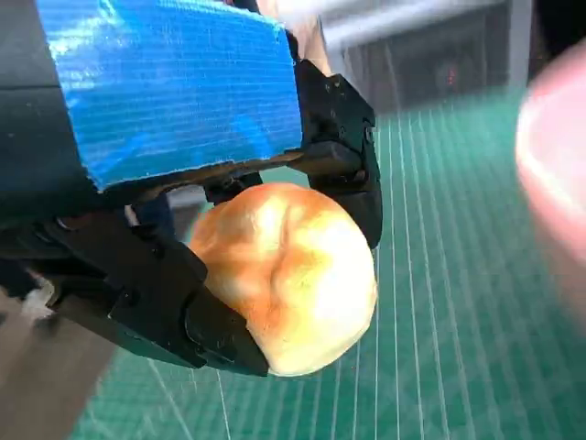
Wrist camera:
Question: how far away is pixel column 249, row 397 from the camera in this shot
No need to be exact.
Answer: 7 in.

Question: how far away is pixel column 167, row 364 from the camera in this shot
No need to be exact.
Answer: 9 in.

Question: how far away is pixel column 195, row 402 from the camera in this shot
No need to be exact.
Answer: 8 in.

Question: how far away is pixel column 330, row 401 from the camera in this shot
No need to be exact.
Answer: 7 in.

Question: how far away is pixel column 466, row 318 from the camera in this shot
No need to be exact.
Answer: 7 in.

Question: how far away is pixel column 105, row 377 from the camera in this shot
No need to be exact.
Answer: 9 in.

